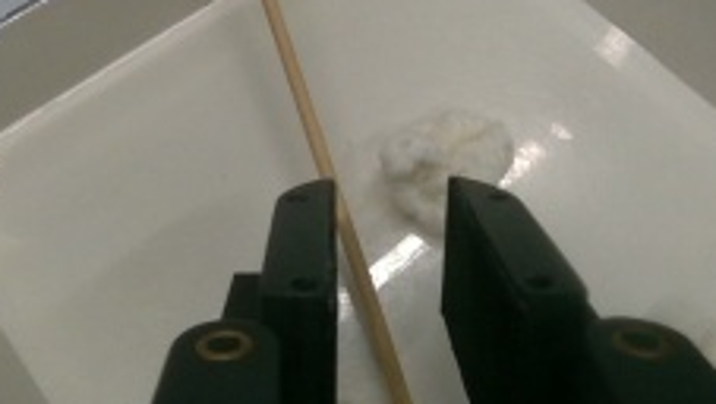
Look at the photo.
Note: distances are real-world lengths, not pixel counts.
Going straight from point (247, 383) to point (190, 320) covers 0.064 m.
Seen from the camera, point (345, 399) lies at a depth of 0.115 m.
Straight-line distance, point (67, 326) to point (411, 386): 0.061 m.
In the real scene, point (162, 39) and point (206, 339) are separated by 0.096 m, point to point.
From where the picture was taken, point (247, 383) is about 0.059 m away.
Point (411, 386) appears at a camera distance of 0.117 m.
